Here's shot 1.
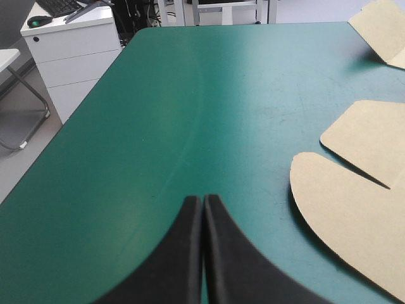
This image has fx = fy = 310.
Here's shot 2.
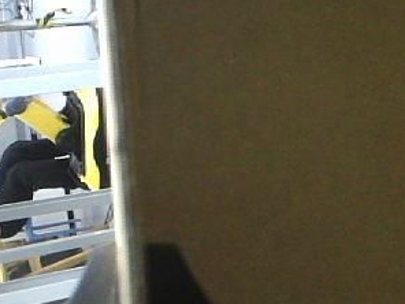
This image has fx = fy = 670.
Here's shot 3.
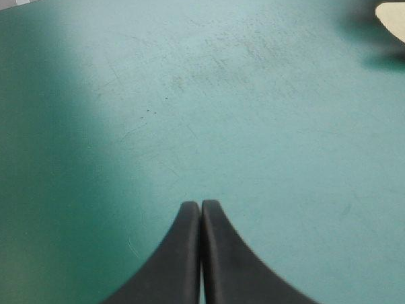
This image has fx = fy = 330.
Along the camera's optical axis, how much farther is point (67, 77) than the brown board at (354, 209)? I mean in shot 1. 122.0 centimetres
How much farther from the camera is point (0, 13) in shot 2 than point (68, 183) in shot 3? 404.0 centimetres
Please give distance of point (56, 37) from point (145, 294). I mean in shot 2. 410.1 centimetres
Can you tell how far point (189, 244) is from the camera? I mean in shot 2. 14.9 centimetres
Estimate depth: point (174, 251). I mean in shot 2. 11.3 centimetres
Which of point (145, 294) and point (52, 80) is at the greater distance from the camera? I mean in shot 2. point (52, 80)
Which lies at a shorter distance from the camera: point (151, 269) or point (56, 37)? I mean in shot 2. point (151, 269)
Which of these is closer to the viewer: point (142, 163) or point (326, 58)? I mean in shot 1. point (142, 163)
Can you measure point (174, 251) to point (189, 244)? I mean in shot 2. 3.6 centimetres
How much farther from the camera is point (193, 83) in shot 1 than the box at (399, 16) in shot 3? 10.8 centimetres
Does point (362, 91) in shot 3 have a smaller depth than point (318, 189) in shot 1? no
